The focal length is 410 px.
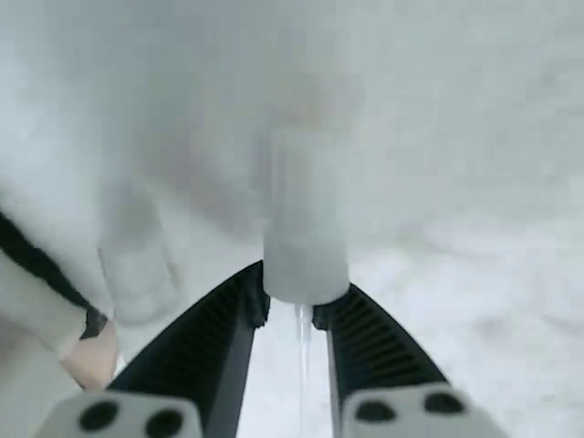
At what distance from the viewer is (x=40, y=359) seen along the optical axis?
5.02 inches

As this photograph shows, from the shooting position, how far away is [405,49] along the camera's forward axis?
0.106 m

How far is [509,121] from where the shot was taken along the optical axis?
11.6 cm

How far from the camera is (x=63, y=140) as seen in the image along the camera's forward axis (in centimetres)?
12.4

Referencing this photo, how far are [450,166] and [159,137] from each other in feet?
0.283

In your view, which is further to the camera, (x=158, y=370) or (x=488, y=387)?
(x=488, y=387)

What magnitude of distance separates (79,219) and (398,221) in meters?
0.103

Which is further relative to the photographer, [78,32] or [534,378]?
[534,378]

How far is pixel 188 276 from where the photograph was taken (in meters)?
0.144

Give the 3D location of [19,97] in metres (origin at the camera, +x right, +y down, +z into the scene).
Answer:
(-0.080, -0.035, 0.118)

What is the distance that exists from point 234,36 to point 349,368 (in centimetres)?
8.6

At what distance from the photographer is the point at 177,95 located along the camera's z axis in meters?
0.114

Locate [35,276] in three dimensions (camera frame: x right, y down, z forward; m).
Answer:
(-0.089, 0.019, 0.138)

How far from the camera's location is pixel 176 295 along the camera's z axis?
0.148 m

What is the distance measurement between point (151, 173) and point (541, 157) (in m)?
0.116

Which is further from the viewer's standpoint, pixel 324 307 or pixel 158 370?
pixel 324 307

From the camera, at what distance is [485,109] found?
0.367ft

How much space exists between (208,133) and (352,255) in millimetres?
60

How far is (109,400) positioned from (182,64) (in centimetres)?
8.2

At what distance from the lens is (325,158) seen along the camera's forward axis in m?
0.123

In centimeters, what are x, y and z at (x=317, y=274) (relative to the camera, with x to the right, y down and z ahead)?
(0.5, 1.7, 12.4)
